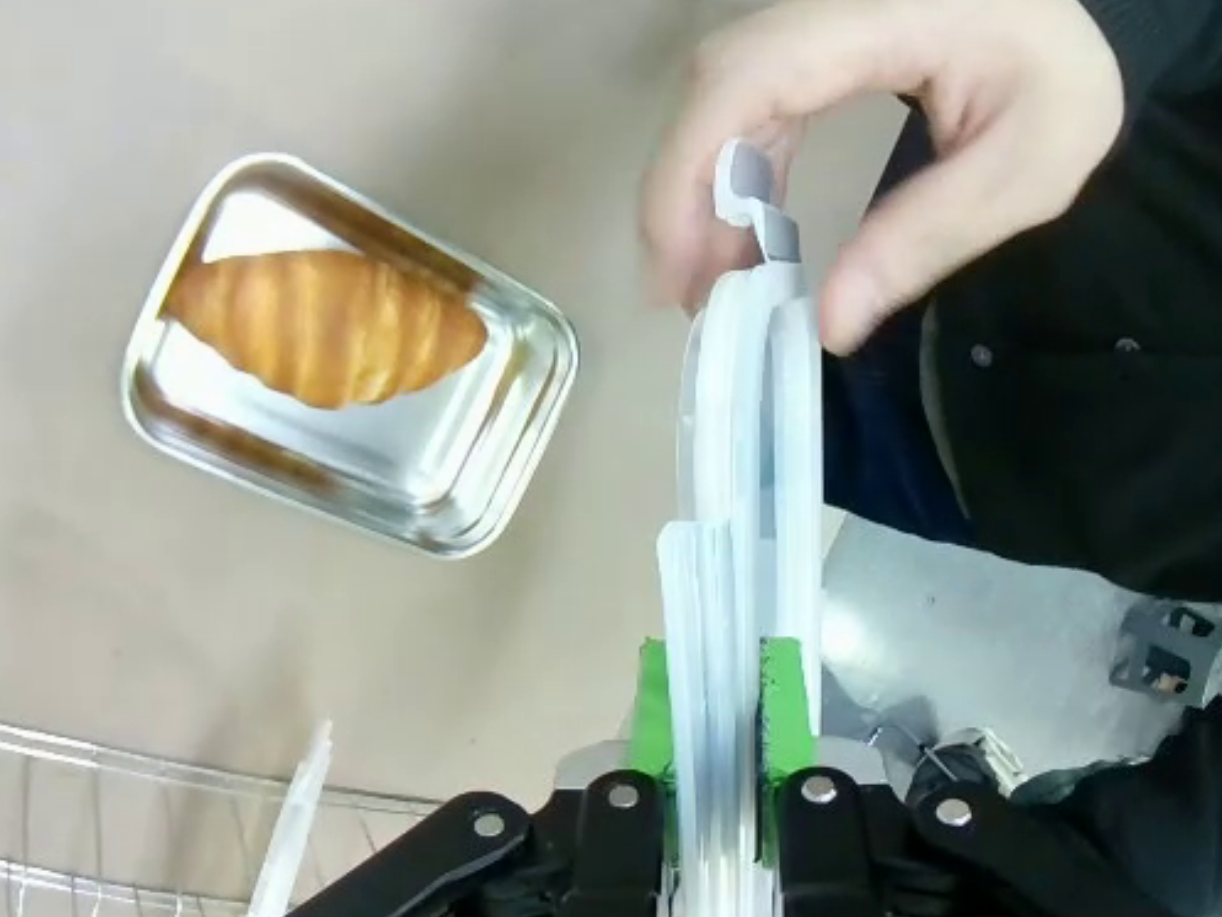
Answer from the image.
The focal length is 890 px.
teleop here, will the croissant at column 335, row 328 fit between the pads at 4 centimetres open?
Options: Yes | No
No
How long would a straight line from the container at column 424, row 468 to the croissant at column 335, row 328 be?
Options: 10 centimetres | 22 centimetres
10 centimetres
